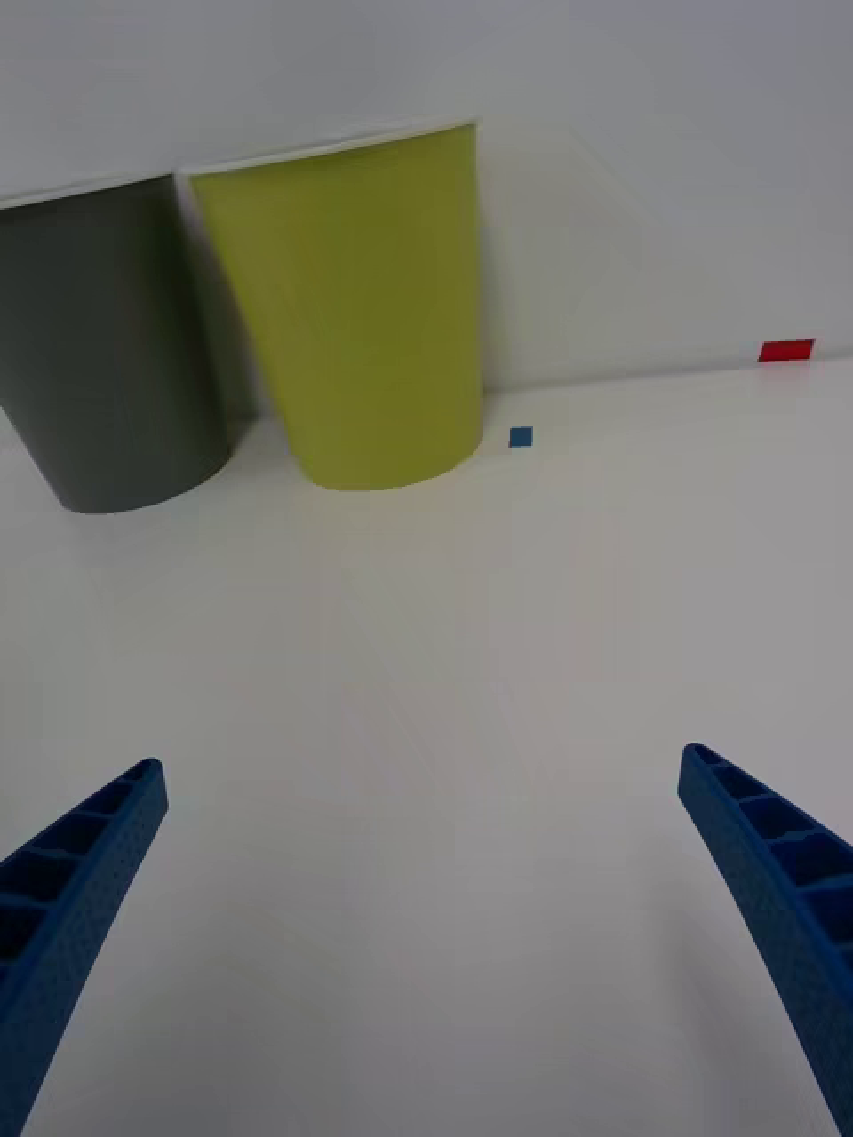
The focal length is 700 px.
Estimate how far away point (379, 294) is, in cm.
44.5
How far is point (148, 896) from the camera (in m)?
0.276
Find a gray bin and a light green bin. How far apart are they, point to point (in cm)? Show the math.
Gray bin: pixel (105, 338), depth ≈ 48.9 cm
Light green bin: pixel (363, 302), depth ≈ 44.7 cm
Gap in the image plane ≈ 18.6 cm
Depth gap = 48.9 - 44.7 = 4.2 cm
Straight-line distance = √(gap in the image plane² + depth gap²) = √(18.6² + 4.2²) = 19.1 cm
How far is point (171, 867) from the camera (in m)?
0.286
